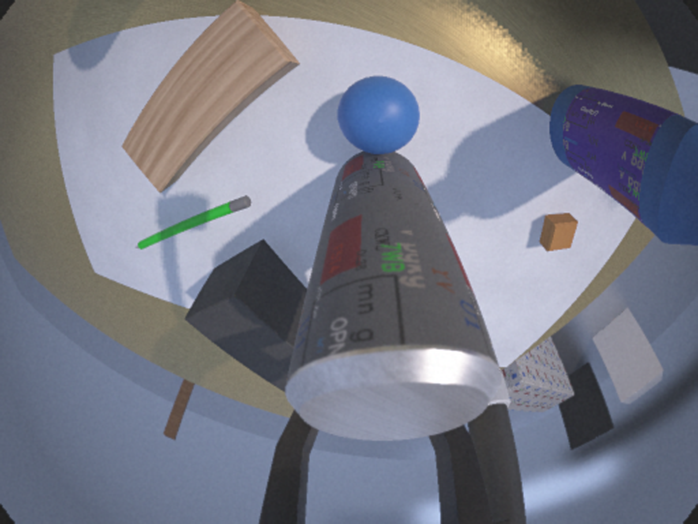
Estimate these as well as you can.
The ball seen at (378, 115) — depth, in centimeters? Close to 9.7 cm.
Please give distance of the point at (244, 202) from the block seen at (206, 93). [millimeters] It comes to 75 mm.
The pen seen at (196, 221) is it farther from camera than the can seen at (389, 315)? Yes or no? Yes
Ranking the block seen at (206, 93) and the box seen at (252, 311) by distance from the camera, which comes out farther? Farther: the box
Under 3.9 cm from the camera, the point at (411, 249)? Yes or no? No
